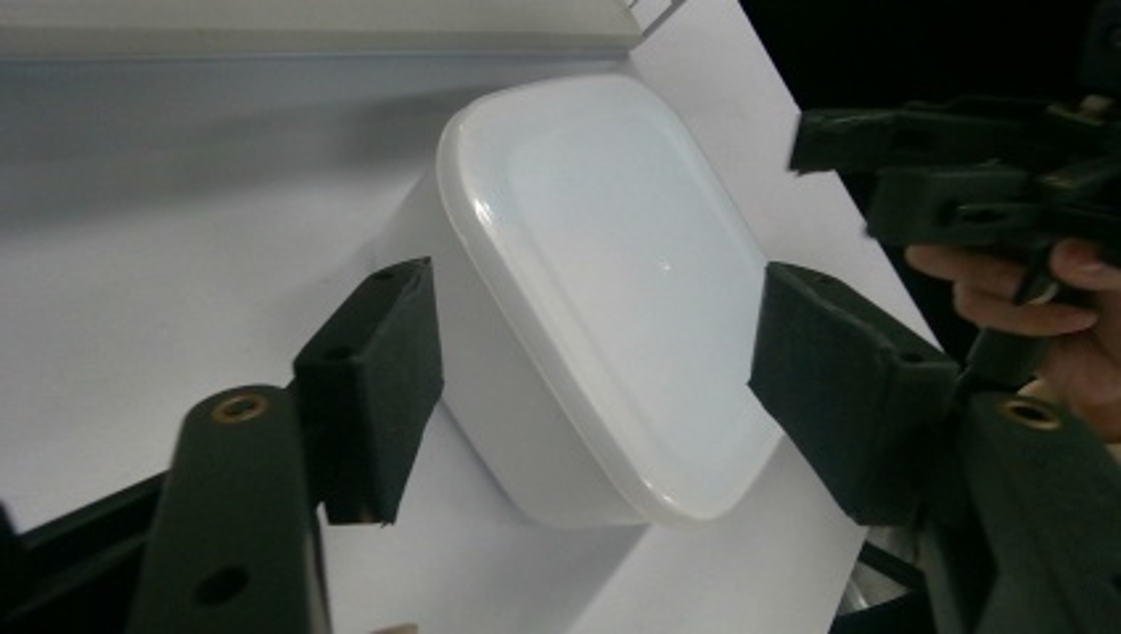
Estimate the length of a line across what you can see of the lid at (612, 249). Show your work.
Actual size ≈ 12.1 cm
Edge pixels: (513, 91), (753, 474)
Apparent size = √((753 - 513)² + (474 - 91)²) = 452 px
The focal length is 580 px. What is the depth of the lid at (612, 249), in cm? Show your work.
Depth = focal length · actual size / apparent size = 580 · 12.1 / 452 = 15.5 cm
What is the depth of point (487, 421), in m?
0.167
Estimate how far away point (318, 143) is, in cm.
18.5
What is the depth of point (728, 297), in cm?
18.4
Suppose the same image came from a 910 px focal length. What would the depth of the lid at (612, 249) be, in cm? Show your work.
Depth = focal length · actual size / apparent size = 910 · 12.1 / 452 = 24.4 cm
